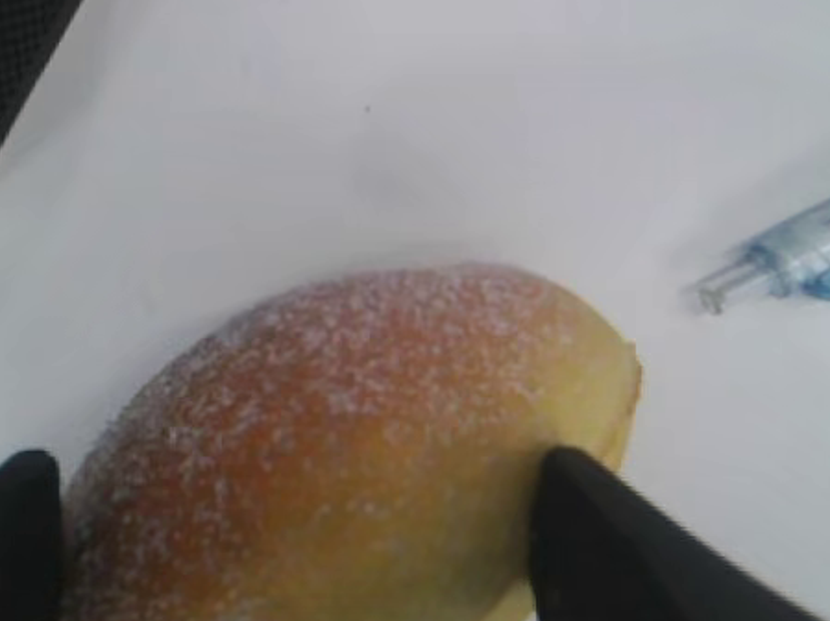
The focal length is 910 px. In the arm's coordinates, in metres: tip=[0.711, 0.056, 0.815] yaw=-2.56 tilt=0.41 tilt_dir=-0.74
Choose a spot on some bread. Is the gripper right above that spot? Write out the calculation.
Bread: pixel (300, 516)
Spot straight below the gripper: (299, 518)
Error right in the picture ~ 0.001 m
Error up in the picture ~ 0.003 m
Picture right, in the arm's axes = (cos(yaw), sin(yaw)) = (cos(-2.56), sin(-2.56)) = (-0.836, -0.549)
Picture up, in the arm's axes = (-sin(yaw), cos(yaw)) = (0.549, -0.836)
Move = error right * picture right + error up * picture up = 0.001 * (-0.836, -0.549) + 0.003 * (0.549, -0.836) = (0.001, -0.003) m
Target = tip + move = (0.711, 0.056) + (0.001, -0.003) = (0.712, 0.053) m
Length of the move = sqrt(0.001**2 + (-0.003)**2) = 0.003 m
Lined up (within 0.02 m)? 0.003 < 0.02, so yes
